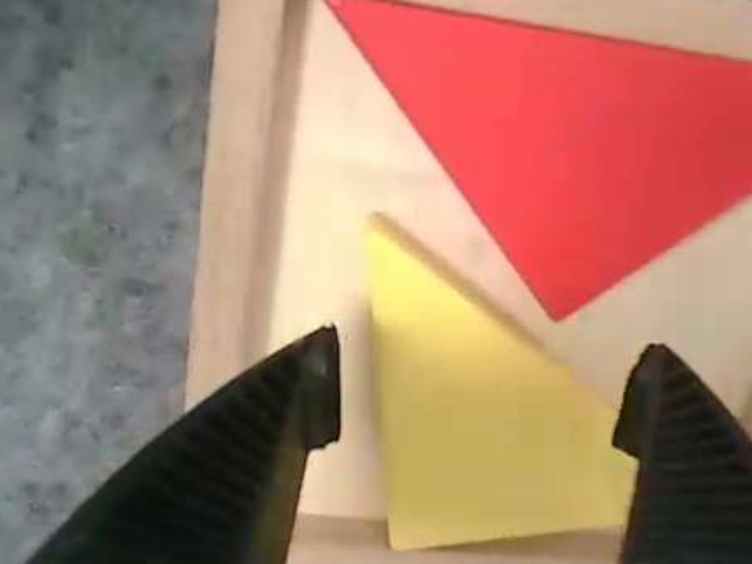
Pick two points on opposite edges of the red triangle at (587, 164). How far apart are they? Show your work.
Actual size ≈ 5.1 cm
Opposite edges: (561, 317), (609, 39)
Apparent size = √((609 - 561)² + (317 - 39)²) = 282 px
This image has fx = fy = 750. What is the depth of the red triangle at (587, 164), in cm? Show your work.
Depth = focal length × actual size / apparent size = 750 × 5.1 / 282 = 13.6 cm
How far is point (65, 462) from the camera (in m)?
0.145
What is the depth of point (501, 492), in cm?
14.9
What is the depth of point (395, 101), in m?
0.125
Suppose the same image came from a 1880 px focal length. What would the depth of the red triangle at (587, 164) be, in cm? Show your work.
Depth = focal length × actual size / apparent size = 1880 × 5.1 / 282 = 34.0 cm
